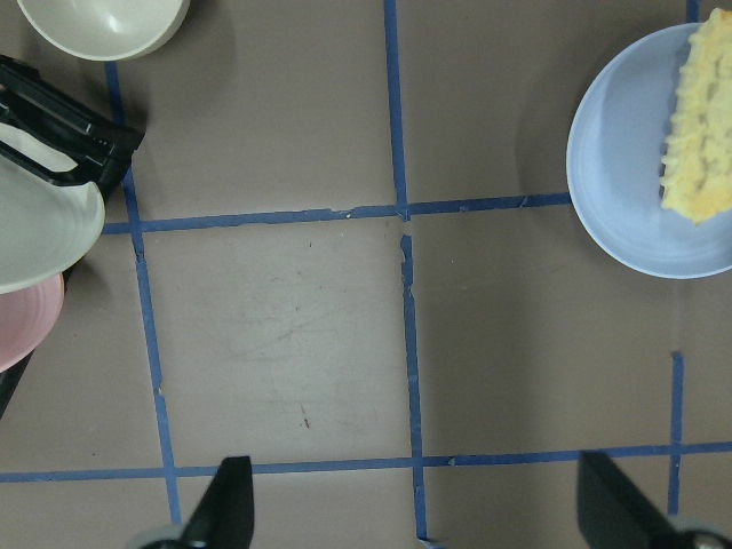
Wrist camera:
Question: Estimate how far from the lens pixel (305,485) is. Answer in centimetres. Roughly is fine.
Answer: roughly 51 centimetres

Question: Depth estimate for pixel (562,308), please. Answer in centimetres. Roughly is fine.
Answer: roughly 47 centimetres

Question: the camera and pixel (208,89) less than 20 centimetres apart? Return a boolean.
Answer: false

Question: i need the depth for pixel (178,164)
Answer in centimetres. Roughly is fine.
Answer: roughly 46 centimetres

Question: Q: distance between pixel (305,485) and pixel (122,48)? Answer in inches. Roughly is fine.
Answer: roughly 17 inches

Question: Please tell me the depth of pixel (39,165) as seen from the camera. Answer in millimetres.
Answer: roughly 401 millimetres

